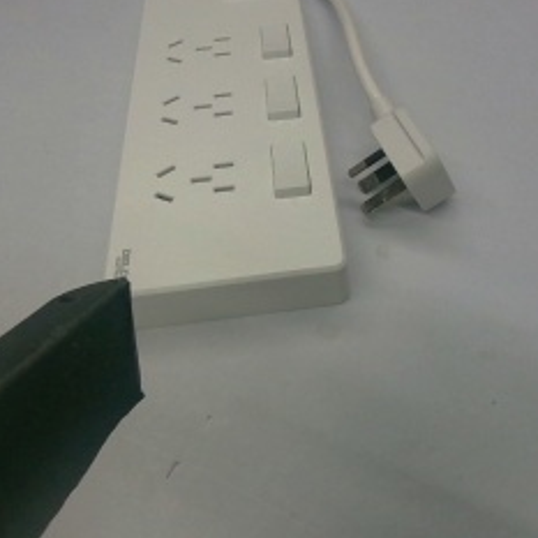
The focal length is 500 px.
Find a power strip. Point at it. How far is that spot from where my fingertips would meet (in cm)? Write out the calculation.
Where the fingertips would meet: pixel (371, 291), depth ≈ 11.2 cm
Power strip: pixel (225, 248), depth ≈ 18.1 cm
Ahead = object depth - fingertip depth = 18.1 - 11.2 = 6.9 cm
Right of the fingertips ≈ -4.7 cm
Down from the fingertips ≈ -1.2 cm
Straight-line distance = √(ahead² + right² + down²) = √(6.9² + (-4.7)² + (-1.2)²) = 8.4 cm
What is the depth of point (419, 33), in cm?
29.0
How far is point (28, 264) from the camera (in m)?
0.208
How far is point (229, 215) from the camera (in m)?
0.189
